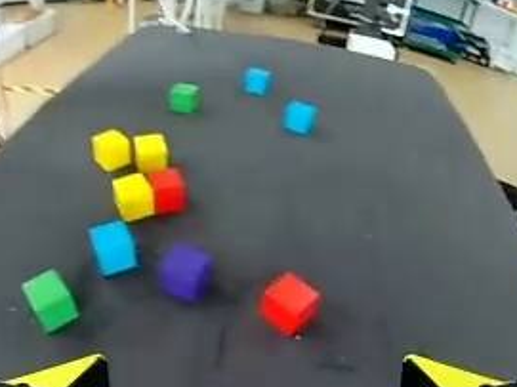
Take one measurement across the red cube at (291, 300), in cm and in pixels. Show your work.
True size: about 4.2 cm
Endpoints: (271, 327), (304, 283)
Size in the image = sqrt((304 - 271)^2 + (327 - 283)^2) = 55 px
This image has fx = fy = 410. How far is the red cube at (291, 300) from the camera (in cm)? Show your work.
Distance = focal length * true size / size in the image = 410 * 4.2 / 55 = 31.3 cm
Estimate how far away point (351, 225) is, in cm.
39.7
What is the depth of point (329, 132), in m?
0.534
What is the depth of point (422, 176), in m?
0.483
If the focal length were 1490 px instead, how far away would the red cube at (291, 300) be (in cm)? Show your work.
Distance = focal length * true size / size in the image = 1490 * 4.2 / 55 = 113.8 cm
